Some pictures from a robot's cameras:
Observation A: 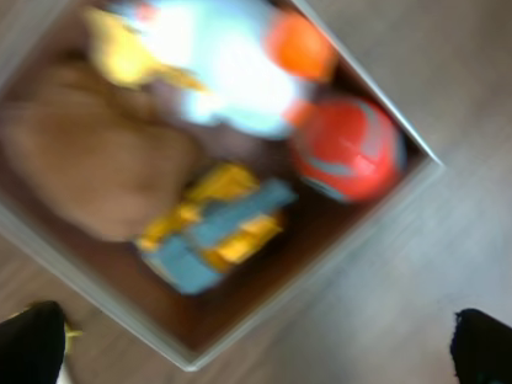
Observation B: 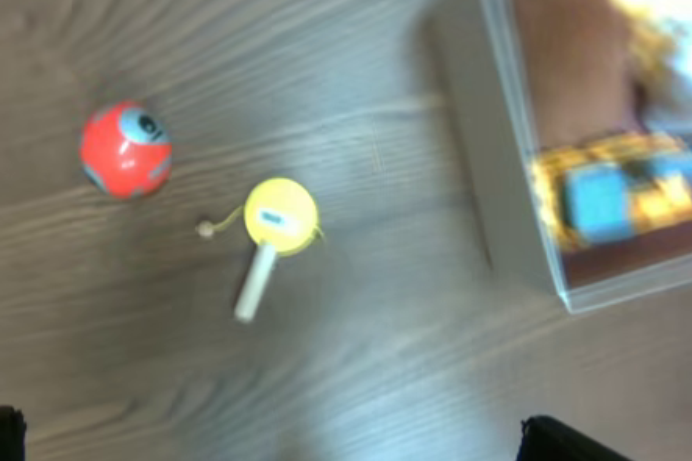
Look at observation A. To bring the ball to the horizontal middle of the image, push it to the left.
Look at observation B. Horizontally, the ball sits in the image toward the left.
